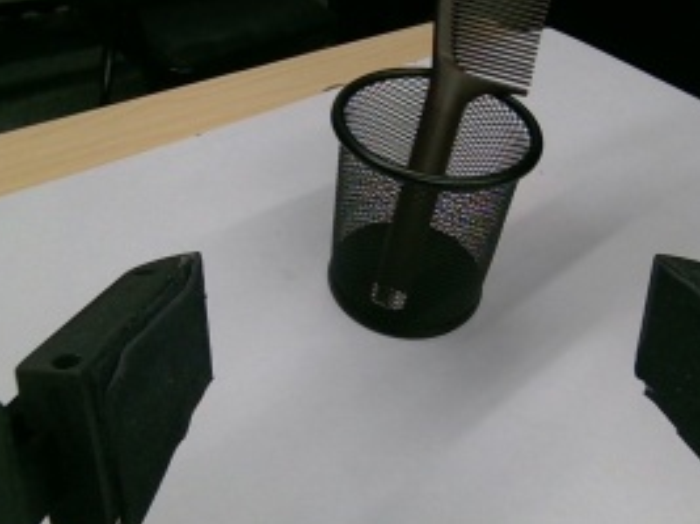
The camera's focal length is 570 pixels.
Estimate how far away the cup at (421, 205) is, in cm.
24.8
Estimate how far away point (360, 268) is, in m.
0.27
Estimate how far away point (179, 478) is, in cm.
22.4
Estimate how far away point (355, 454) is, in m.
0.24
